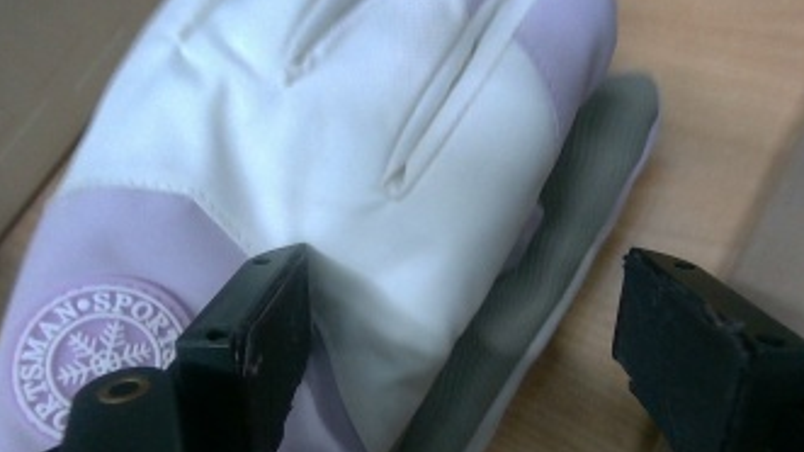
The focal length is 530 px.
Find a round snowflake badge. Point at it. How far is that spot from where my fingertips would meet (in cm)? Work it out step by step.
Where the fingertips would meet: pixel (453, 302), depth ~ 11.2 cm
Round snowflake badge: pixel (108, 329), depth ~ 9.2 cm
Ahead = object depth - fingertip depth = 9.2 - 11.2 = -2.0 cm
Right of the fingertips ~ -6.2 cm
Down from the fingertips ~ 0.3 cm
Distance = sqrt(ahead**2 + right**2 + down**2) = sqrt((-2.0)**2 + (-6.2)**2 + 0.3**2) = 6.5 cm
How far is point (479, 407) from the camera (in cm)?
12.0
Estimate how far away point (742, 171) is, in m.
0.132
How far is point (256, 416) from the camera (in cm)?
7.0
